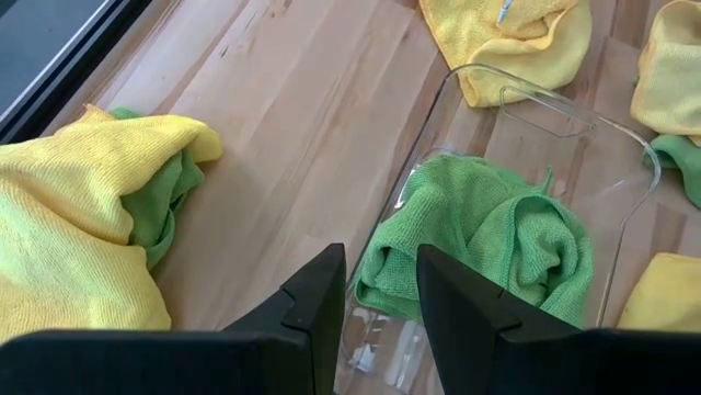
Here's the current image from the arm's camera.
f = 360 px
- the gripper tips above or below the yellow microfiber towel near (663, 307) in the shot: Above.
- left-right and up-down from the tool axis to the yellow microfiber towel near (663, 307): 26 centimetres right, 14 centimetres down.
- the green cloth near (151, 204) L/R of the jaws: Left.
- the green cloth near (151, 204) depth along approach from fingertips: 16 centimetres.
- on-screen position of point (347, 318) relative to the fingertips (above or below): Below.
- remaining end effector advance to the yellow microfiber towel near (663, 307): 16 centimetres.
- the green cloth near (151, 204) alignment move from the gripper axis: 17 centimetres left, 4 centimetres down.
